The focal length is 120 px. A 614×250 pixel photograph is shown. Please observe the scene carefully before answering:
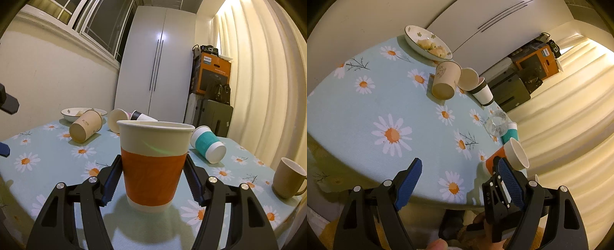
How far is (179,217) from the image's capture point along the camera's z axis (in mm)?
108

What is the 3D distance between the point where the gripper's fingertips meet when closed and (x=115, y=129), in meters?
0.257

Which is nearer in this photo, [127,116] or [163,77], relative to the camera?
[127,116]

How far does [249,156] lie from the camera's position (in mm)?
313

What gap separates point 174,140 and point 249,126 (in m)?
1.146

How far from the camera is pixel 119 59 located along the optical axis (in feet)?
4.777

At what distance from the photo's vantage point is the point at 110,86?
1.407 meters

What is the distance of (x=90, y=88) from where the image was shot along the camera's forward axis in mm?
975

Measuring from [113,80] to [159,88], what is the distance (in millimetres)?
647

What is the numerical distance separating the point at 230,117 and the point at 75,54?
154.7 cm

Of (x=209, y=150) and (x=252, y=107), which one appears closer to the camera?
(x=209, y=150)

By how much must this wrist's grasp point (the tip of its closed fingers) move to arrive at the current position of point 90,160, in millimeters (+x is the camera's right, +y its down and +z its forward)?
(-114, 24, 60)

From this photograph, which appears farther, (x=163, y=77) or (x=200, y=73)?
(x=163, y=77)

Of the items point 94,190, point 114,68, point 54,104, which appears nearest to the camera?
point 94,190

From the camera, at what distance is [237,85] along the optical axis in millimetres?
982

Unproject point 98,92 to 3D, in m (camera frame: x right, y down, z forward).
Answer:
(-0.581, -0.384, 1.154)

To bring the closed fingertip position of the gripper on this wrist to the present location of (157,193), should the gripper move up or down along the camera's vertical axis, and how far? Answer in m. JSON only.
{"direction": "down", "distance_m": 0.021}

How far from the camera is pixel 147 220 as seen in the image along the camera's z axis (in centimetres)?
10.0

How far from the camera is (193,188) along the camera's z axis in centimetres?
7.9

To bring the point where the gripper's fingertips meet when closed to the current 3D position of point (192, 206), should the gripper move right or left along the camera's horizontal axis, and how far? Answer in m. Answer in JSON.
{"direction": "right", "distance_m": 0.053}

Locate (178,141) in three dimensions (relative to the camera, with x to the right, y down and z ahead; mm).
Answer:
(19, 10, 84)

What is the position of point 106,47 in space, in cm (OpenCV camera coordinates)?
(-52.7, -93.4, 107.5)

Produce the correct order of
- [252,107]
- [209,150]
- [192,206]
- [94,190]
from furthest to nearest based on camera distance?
[252,107] > [209,150] > [192,206] > [94,190]

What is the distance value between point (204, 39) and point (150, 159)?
2.146 metres

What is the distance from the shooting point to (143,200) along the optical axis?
0.306 ft

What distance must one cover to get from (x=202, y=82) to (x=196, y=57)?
0.416 meters

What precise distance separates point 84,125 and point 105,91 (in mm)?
1224
